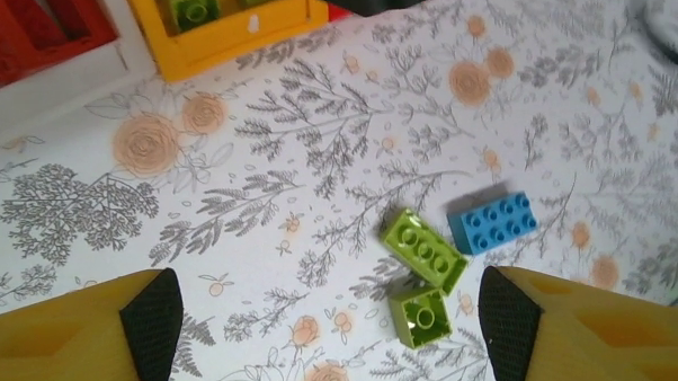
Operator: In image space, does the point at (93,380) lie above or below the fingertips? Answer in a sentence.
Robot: In the camera image, the point at (93,380) is below the fingertips.
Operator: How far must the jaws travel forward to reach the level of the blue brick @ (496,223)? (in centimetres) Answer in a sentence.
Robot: Moving straight along its axis, the tool tip reaches the level of the blue brick @ (496,223) after 20 cm.
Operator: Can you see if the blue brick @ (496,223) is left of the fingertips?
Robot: No.
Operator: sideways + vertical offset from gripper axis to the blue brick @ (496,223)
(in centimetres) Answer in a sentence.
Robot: Aligning the claw with the blue brick @ (496,223) in the end effector's frame takes 13 cm to the right and 14 cm down.
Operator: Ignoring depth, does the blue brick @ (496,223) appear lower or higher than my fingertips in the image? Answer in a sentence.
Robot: The blue brick @ (496,223) is higher in the image.
